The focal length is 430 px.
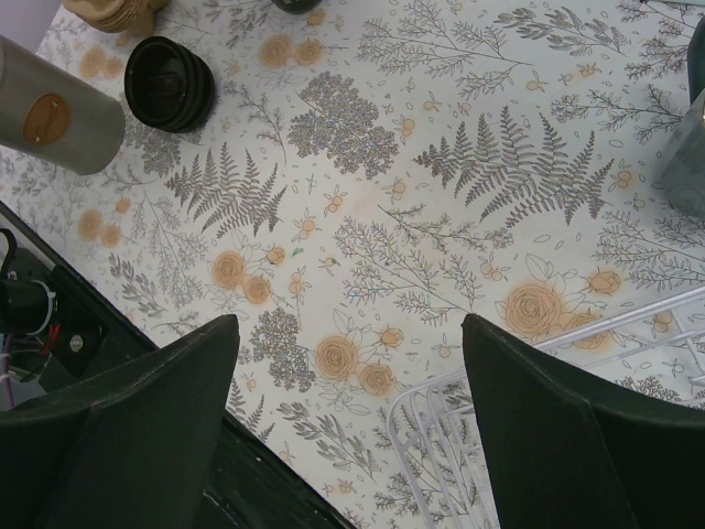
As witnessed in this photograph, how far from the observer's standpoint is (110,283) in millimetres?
500

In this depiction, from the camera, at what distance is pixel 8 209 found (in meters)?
0.58

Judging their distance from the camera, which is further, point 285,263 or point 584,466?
point 285,263

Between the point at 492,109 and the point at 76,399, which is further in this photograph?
the point at 492,109

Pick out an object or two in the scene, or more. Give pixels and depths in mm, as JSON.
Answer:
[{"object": "tall grey cup", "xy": [55, 105], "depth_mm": 444}]

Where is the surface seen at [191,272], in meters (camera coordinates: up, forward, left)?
(-0.004, 0.461, 0.173)

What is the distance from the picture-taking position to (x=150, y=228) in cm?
48.9

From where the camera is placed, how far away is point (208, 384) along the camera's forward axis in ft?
0.39

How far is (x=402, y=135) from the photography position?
39.8 centimetres

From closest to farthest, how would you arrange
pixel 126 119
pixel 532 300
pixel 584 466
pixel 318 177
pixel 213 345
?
pixel 584 466
pixel 213 345
pixel 532 300
pixel 318 177
pixel 126 119

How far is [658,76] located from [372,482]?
0.40 m

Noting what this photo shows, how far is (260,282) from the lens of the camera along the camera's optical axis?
43.0 cm

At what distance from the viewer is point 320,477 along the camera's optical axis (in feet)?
1.26

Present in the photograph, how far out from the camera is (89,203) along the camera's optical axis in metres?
0.53

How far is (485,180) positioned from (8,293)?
507mm

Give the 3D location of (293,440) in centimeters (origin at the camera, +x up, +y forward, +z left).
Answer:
(-15.7, 39.6, 5.4)

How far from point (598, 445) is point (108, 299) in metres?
0.54

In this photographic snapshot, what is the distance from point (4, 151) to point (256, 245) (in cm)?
44.8
